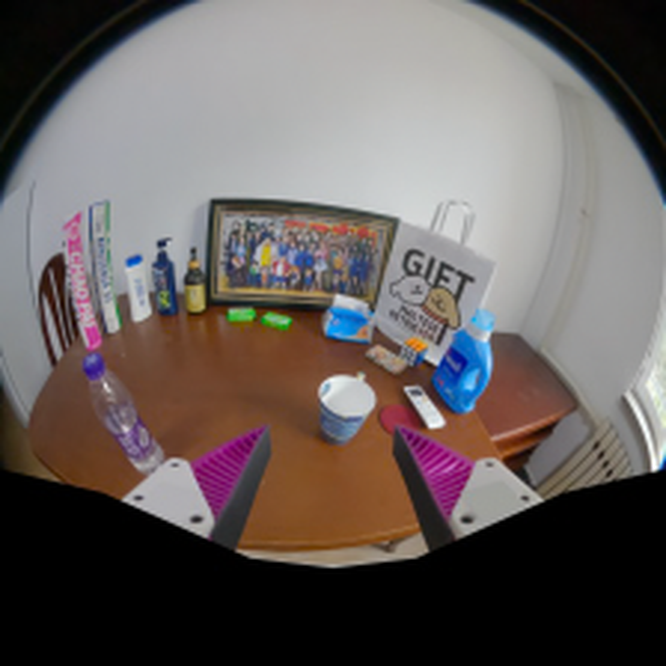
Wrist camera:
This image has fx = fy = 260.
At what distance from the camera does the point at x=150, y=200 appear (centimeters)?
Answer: 61.3
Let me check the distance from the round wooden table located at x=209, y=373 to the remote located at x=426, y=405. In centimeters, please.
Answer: 49.4
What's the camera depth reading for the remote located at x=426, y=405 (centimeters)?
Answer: 53.9
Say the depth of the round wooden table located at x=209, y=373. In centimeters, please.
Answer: 53.6
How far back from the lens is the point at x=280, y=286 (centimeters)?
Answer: 81.3
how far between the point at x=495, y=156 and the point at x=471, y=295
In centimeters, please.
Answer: 70.5
